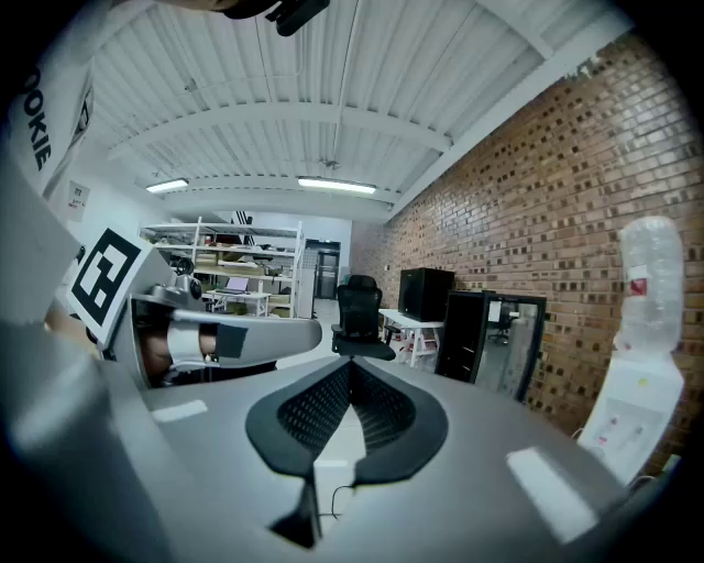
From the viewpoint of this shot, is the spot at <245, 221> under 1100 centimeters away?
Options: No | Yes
Yes
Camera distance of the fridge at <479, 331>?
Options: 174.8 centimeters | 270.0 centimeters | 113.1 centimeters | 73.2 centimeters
73.2 centimeters
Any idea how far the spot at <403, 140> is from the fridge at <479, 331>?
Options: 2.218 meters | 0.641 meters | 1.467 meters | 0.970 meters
2.218 meters
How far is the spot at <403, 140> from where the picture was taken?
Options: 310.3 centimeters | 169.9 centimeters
169.9 centimeters
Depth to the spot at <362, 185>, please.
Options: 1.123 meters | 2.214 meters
2.214 meters
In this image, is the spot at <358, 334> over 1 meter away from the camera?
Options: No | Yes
Yes
